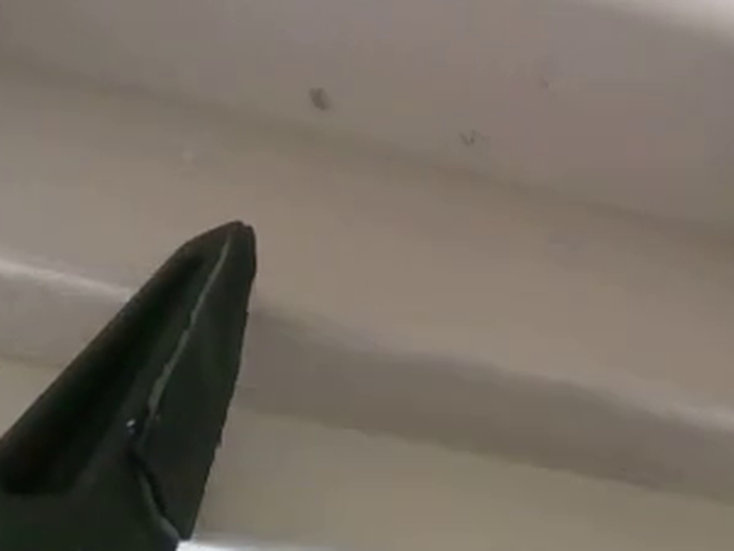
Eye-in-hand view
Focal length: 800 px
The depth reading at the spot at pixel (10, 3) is 22 cm.
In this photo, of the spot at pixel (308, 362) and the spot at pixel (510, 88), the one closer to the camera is the spot at pixel (308, 362).
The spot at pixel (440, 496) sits 13 cm from the camera.
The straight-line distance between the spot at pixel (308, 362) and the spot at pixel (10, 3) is 14 cm.
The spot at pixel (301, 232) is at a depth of 17 cm.
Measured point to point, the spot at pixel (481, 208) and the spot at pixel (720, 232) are 8 cm apart.
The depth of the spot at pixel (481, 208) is 21 cm.
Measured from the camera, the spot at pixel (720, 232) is 22 cm away.
